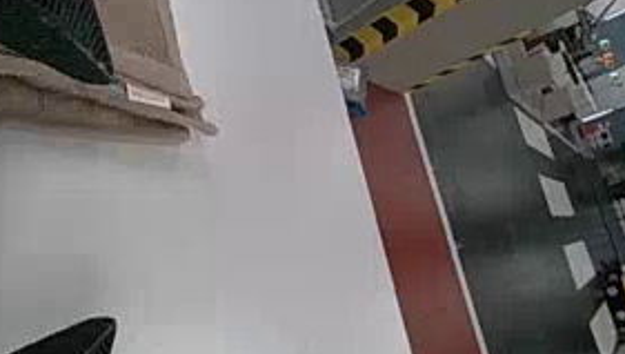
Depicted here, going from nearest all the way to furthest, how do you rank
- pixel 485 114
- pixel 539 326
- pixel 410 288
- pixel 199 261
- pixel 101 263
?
pixel 101 263
pixel 199 261
pixel 410 288
pixel 539 326
pixel 485 114

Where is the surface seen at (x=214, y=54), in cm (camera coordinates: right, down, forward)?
(-8.0, -9.9, 39.4)

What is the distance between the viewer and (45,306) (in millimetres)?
224

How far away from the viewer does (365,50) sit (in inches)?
94.69

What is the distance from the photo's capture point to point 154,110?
0.29m

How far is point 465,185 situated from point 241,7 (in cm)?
338.3

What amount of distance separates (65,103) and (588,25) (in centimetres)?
1249.2

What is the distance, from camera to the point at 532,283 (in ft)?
13.94

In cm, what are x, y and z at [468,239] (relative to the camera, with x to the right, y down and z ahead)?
(104.7, 42.2, 325.9)

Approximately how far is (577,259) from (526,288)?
3.11 m

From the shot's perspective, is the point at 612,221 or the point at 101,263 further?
the point at 612,221

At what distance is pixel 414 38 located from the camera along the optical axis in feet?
7.97

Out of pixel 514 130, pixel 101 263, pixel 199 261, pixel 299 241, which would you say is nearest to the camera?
pixel 101 263

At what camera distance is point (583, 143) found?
12.29 meters

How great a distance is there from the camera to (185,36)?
1.231ft

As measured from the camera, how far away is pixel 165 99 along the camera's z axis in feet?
0.96

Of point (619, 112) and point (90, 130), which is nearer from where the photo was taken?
point (90, 130)

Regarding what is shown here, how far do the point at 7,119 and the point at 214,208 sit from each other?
0.452 feet

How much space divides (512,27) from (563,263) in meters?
4.11

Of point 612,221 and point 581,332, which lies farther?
point 612,221

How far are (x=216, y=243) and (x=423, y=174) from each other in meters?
2.77

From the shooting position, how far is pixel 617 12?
37.724ft

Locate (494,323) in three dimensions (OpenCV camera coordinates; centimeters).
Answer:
(118.8, 96.0, 312.6)
